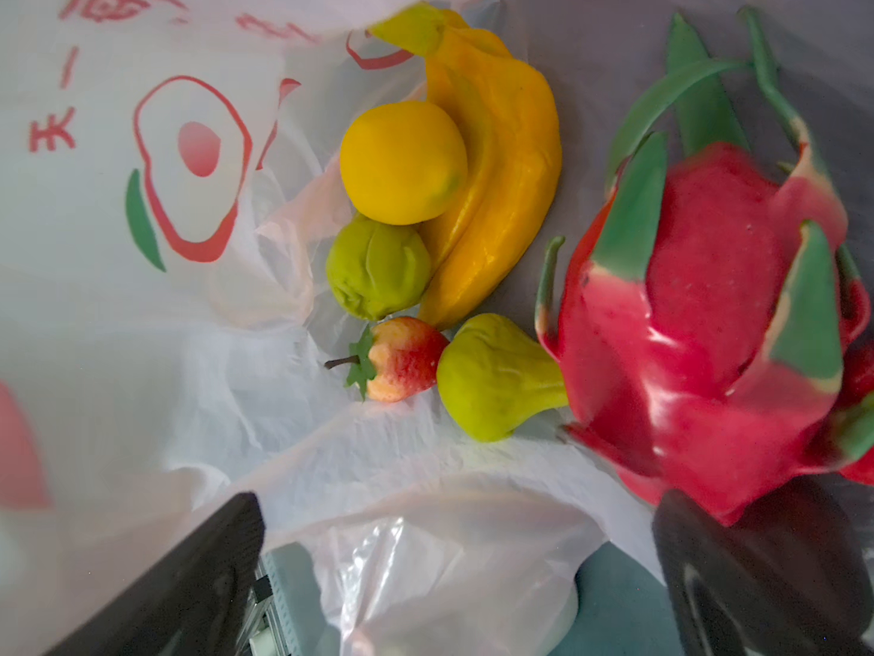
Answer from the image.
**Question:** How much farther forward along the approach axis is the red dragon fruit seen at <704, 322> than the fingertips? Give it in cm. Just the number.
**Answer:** 3.3

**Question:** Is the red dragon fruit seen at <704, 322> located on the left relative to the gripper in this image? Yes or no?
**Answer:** no

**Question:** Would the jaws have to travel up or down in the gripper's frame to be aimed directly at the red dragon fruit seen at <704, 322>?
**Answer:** up

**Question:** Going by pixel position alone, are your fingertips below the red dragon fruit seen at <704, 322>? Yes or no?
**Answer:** yes

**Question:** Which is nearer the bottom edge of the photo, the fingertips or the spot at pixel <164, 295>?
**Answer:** the fingertips

